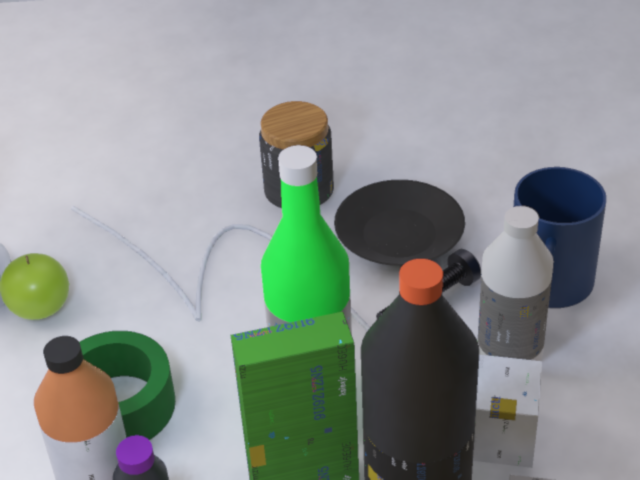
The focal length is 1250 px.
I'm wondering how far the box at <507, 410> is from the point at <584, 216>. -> 28.6cm.
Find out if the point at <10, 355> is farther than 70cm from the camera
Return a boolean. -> True
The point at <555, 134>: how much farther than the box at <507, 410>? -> 40.5cm.
